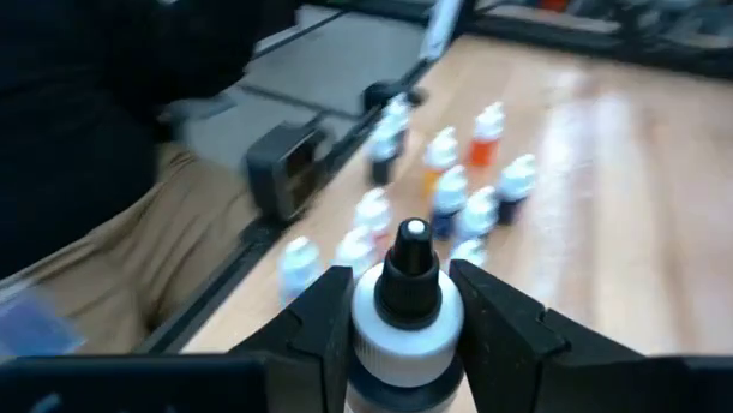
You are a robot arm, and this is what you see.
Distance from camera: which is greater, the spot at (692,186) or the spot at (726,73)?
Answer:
I think the spot at (726,73).
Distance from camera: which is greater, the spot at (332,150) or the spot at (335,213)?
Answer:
I think the spot at (332,150).
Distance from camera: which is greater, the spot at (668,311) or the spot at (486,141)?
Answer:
I think the spot at (486,141).
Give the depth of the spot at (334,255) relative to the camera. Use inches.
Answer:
9.2 in or so.
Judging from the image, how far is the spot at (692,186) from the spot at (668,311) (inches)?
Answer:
About 5.7 in apart.
